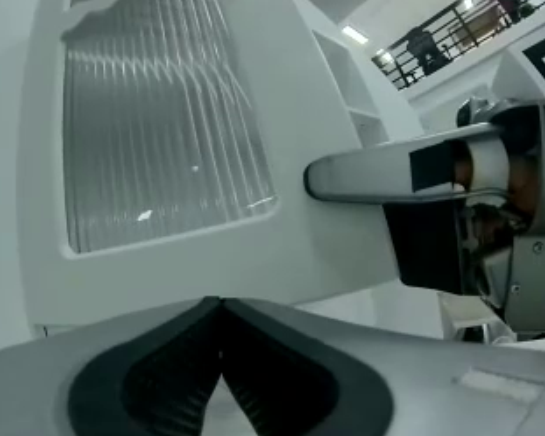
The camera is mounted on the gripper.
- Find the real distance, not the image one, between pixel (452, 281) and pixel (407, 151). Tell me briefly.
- About 9.4 cm apart.
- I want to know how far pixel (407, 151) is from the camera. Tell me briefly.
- I'd estimate 12.3 cm.
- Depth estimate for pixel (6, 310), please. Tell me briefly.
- Pixel (6, 310) sits about 30.2 cm away.
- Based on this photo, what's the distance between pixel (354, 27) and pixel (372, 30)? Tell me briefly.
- roughly 40.4 cm
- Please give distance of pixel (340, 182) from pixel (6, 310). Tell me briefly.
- Somewhere around 52.8 cm.
